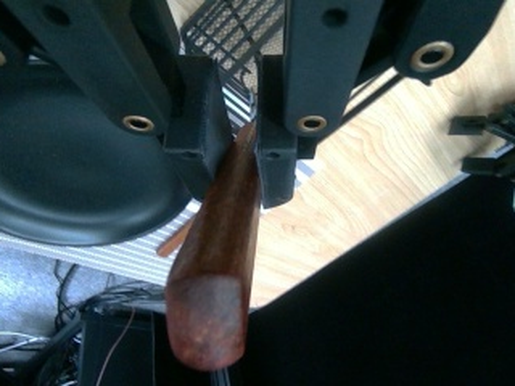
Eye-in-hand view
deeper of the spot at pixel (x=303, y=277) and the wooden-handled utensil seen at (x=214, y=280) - the spot at pixel (x=303, y=277)
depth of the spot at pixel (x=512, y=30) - 0.35 metres
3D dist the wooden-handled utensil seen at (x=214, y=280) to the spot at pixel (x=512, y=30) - 0.44 metres
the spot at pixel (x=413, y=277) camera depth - 1.08 metres
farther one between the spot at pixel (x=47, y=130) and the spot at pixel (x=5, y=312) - the spot at pixel (x=5, y=312)
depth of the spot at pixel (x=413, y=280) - 1.07 metres
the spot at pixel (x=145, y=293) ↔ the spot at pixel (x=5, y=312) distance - 0.54 metres
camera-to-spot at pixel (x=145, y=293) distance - 1.58 metres
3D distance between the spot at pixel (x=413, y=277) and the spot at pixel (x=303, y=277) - 0.62 metres
